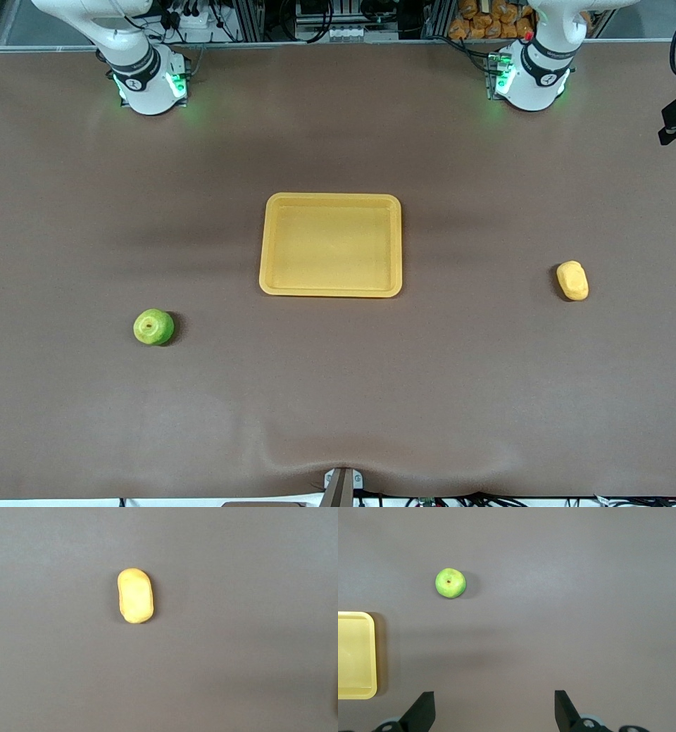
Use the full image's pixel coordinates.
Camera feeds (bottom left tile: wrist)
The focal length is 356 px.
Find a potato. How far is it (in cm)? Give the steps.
Position in the image: (135, 596)
Endpoints: (134, 569), (138, 623)
Size in the image = sqrt((138 - 134)^2 + (623 - 569)^2) = 54 px
Actual size ≈ 8.9 cm
Distance from the camera = focal length * actual size / size in the image = 356 * 8.9 / 54 = 58.7 cm
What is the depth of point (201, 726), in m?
0.671
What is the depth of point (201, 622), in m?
0.633
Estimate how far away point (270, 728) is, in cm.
66.6
